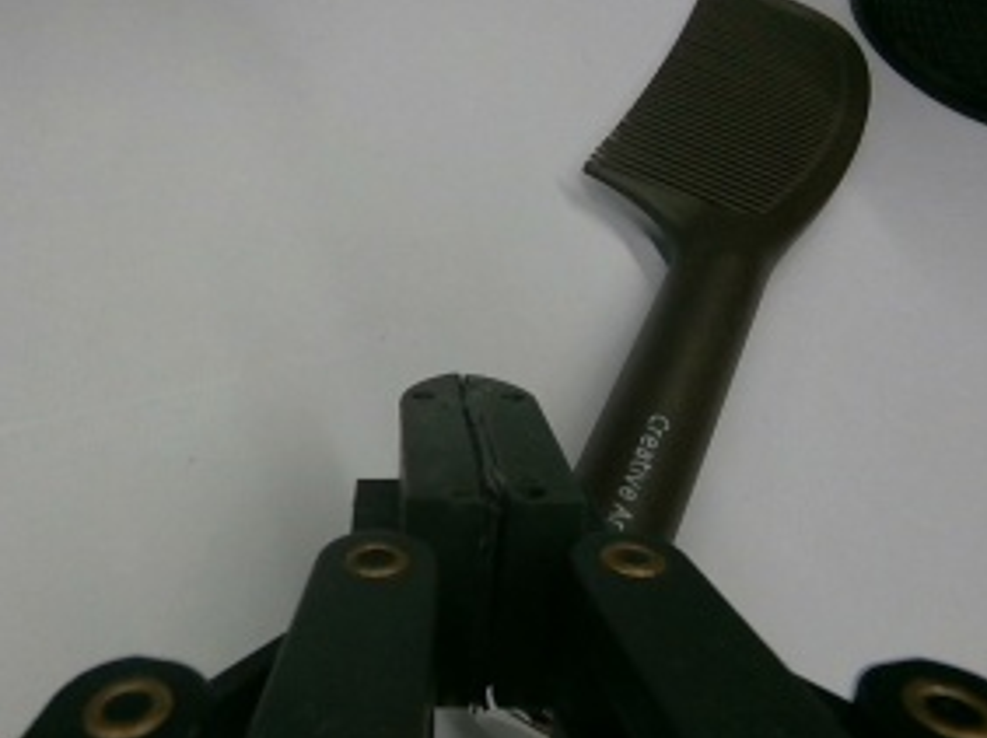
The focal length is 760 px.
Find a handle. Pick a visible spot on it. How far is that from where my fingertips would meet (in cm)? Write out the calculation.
Where the fingertips would meet: pixel (457, 438), depth: about 11.2 cm
Handle: pixel (659, 417), depth: about 12.8 cm
Forward = object depth - fingertip depth = 12.8 - 11.2 = 1.6 cm
Right of the fingertips: about 3.5 cm
Down from the fingertips: about -0.3 cm
Total distance = sqrt(forward^2 + right^2 + down^2) = sqrt(1.6^2 + 3.5^2 + (-0.3)^2) = 3.9 cm
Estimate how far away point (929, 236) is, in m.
0.184
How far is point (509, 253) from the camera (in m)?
0.164
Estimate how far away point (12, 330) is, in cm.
13.9
